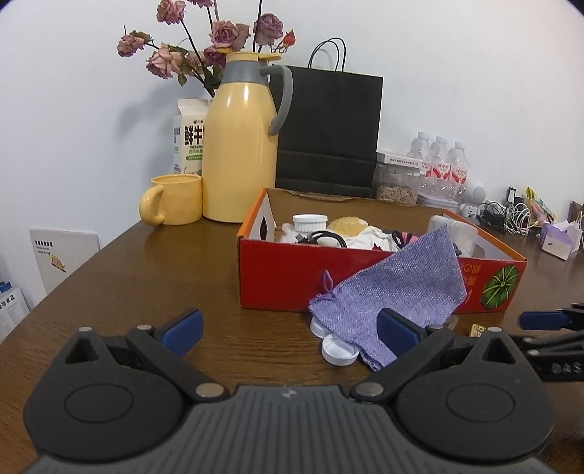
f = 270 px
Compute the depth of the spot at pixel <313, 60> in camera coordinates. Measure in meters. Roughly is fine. 0.59
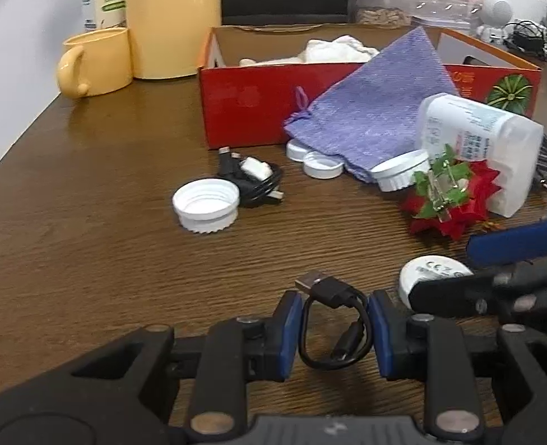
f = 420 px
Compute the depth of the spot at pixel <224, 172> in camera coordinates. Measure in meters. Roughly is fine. 0.28
